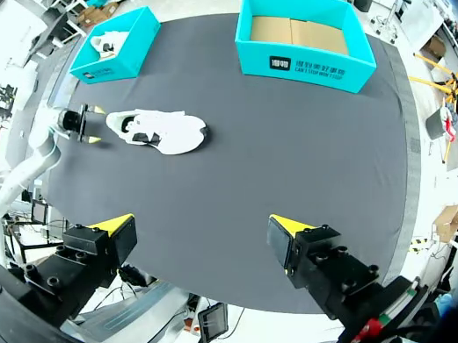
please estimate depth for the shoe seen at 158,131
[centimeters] Estimated at 47.5 cm.
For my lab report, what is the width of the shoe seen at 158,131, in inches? It's about 4.0 in across.
